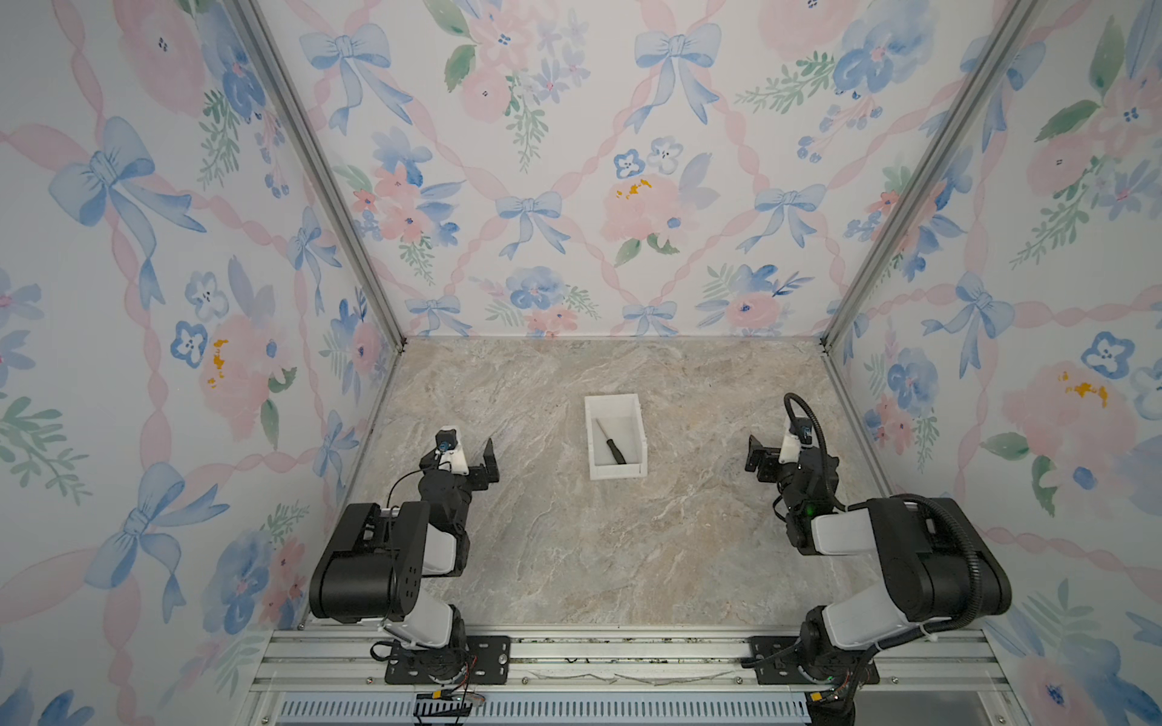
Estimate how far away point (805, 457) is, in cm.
74.6
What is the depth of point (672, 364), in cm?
117.6
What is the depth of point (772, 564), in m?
0.860
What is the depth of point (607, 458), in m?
0.997
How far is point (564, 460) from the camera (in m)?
1.002
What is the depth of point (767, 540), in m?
0.889
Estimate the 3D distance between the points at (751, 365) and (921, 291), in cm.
38.4
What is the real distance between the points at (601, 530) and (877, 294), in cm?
85.6
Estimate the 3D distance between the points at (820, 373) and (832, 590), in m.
0.543
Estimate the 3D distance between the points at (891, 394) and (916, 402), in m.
0.077
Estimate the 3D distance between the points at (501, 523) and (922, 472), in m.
0.865
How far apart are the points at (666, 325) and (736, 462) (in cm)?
42.8
